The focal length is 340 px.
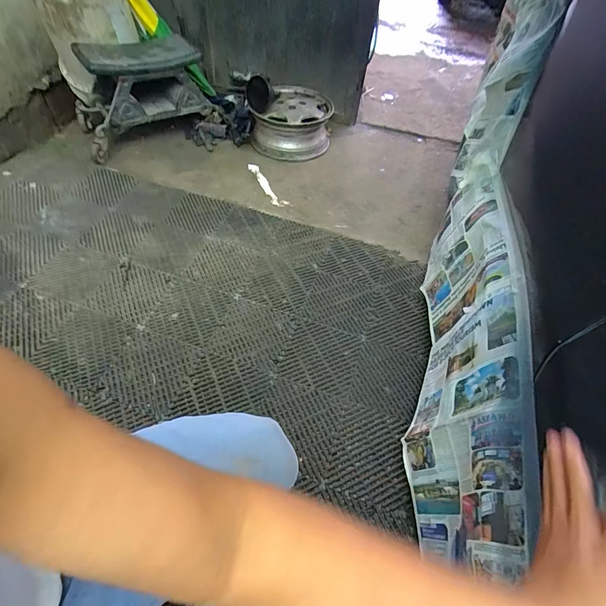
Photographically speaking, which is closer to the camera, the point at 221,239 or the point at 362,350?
the point at 362,350

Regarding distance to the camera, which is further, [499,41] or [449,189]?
[449,189]

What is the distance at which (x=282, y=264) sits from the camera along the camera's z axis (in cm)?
115.9

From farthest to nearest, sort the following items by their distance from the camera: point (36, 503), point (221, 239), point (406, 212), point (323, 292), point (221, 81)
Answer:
point (221, 81), point (406, 212), point (221, 239), point (323, 292), point (36, 503)

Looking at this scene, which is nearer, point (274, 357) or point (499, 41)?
point (274, 357)

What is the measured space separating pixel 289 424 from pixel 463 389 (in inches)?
16.09

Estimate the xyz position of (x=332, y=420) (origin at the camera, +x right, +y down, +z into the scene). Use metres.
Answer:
(0.073, 0.290, 0.850)

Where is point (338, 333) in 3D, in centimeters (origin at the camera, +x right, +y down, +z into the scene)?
(10.3, 8.8, 100.7)

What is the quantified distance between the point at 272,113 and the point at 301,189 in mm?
345

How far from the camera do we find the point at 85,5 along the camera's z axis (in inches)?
50.35

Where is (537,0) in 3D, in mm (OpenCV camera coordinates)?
(596, -770, 876)

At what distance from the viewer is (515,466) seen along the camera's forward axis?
1.538 ft

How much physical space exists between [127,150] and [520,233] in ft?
4.877

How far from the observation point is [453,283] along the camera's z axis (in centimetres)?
89.6

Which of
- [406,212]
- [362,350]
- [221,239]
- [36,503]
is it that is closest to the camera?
[36,503]

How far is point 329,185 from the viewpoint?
4.706 feet

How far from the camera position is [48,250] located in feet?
3.775

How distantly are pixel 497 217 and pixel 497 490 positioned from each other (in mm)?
577

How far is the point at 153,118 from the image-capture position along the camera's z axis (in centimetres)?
145.4

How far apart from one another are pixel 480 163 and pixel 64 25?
60.62 inches

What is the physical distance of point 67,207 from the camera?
129.7cm

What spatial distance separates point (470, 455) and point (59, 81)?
2.127 meters

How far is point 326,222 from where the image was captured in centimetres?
131.8
